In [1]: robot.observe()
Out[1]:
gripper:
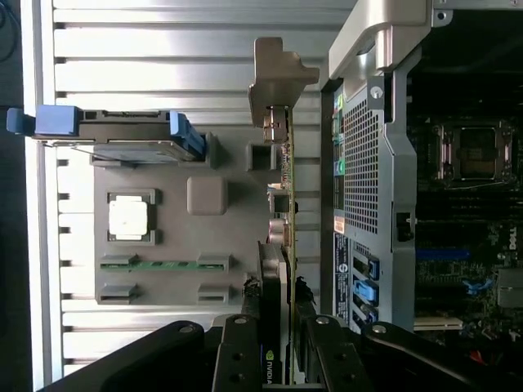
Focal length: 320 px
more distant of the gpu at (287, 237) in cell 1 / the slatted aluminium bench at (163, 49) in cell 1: slatted aluminium bench
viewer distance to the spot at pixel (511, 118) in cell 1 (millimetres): 369
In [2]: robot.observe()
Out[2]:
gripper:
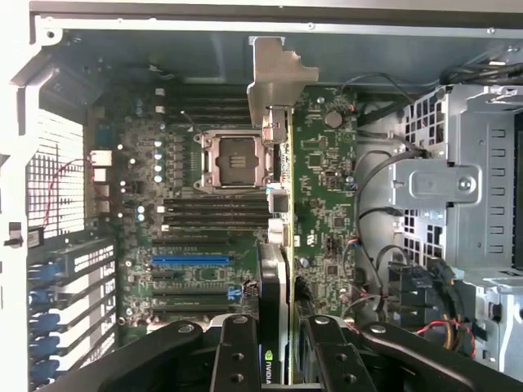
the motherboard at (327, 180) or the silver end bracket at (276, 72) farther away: motherboard
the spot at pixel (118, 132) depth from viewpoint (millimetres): 377
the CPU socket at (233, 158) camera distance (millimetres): 380
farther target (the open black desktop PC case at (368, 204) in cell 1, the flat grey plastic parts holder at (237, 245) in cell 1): flat grey plastic parts holder
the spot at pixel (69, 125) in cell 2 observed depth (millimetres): 313
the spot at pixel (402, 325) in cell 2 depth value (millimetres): 320
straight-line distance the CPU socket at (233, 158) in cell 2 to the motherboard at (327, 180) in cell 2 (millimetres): 115
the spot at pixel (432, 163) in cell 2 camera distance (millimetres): 310
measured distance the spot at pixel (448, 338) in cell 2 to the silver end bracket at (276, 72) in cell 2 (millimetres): 305
